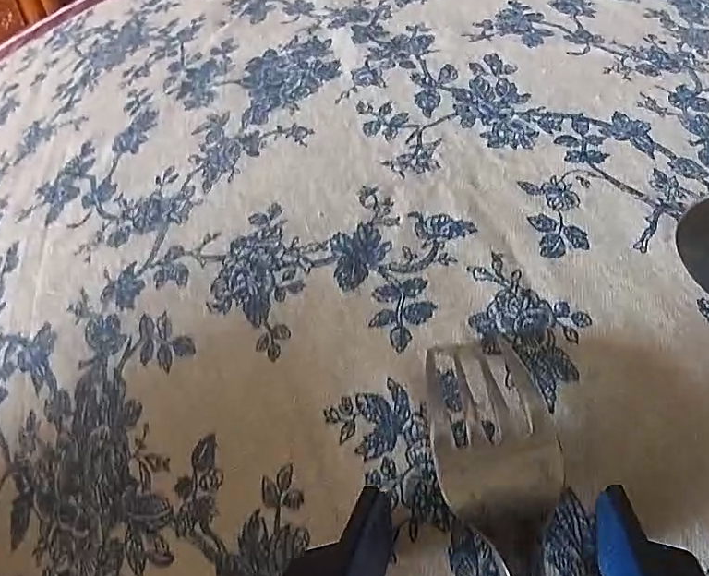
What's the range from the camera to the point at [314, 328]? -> ~0.163 m
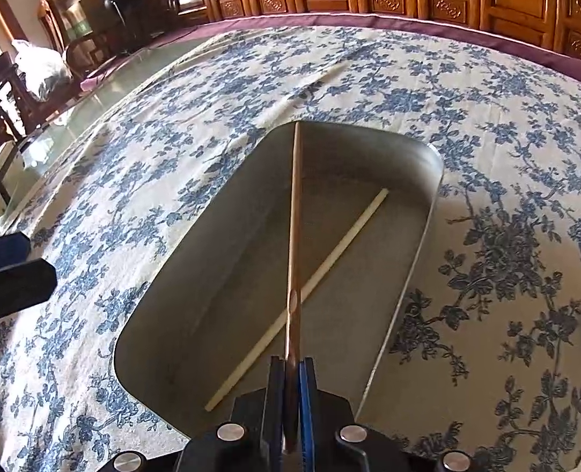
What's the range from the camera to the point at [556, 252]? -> ~0.187 m
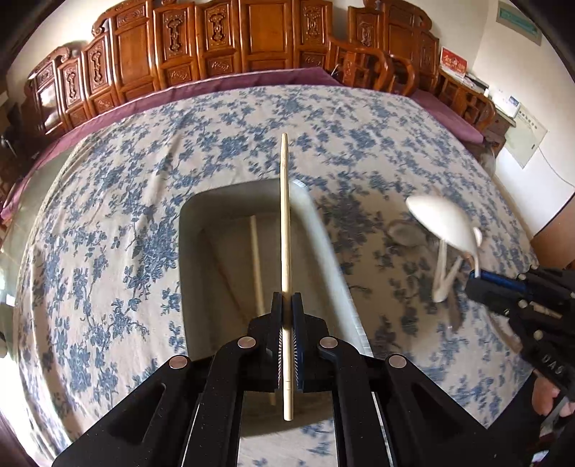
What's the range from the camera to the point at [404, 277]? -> ~0.222 m
